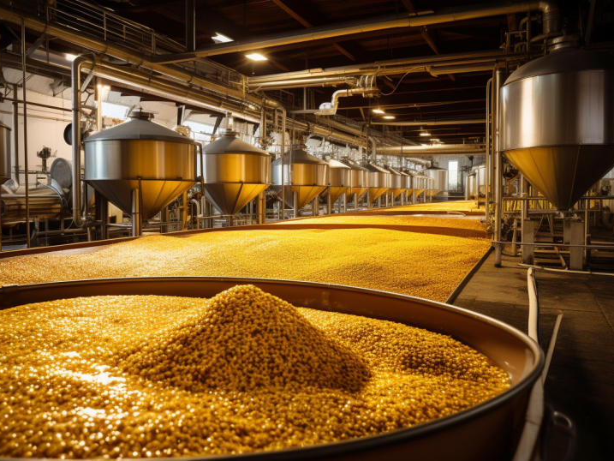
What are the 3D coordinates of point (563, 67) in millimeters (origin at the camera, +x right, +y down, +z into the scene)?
(1780, -1136, 3176)

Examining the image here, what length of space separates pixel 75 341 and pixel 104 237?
4.67 metres

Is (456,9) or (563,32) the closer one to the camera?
(563,32)

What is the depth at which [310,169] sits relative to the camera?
9458 millimetres

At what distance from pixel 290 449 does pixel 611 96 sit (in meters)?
3.58

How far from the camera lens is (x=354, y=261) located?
10.1 feet

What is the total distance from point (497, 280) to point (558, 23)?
256 centimetres

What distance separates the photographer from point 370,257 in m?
3.21

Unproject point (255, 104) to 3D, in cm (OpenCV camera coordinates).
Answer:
(-95, -230, 794)

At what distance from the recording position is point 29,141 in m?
9.91

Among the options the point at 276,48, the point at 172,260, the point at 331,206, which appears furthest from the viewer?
the point at 331,206

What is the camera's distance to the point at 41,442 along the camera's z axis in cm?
68

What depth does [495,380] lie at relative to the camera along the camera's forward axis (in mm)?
1014

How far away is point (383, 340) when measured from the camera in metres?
1.26

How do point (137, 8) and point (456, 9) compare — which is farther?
point (137, 8)

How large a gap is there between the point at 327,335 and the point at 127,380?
1.67 ft

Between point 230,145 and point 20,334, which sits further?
point 230,145

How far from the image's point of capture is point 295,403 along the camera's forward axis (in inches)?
33.9

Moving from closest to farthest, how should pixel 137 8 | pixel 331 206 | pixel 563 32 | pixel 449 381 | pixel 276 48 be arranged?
pixel 449 381 < pixel 563 32 < pixel 137 8 < pixel 276 48 < pixel 331 206

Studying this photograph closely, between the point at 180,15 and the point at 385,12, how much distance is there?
8.89 feet

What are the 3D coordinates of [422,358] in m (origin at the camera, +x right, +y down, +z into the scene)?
(0.29, 0.33, 1.15)

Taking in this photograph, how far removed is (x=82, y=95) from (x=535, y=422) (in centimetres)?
1049

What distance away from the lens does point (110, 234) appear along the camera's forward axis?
6611 mm
